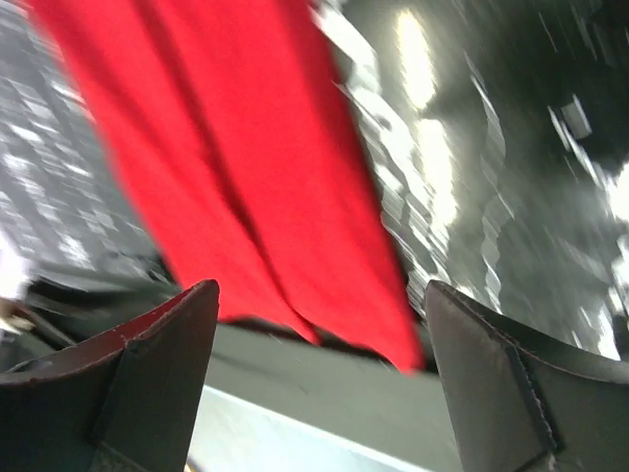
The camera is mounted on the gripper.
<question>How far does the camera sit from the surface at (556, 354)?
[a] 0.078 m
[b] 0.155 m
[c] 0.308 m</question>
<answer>[a]</answer>
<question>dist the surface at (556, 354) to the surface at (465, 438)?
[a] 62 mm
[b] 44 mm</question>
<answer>[b]</answer>
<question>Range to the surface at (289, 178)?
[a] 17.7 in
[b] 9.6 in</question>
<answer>[b]</answer>
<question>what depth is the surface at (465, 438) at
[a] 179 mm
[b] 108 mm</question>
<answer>[b]</answer>
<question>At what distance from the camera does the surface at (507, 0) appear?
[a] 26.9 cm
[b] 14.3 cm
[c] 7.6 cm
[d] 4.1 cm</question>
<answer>[b]</answer>
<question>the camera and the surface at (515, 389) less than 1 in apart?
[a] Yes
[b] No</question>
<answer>[b]</answer>
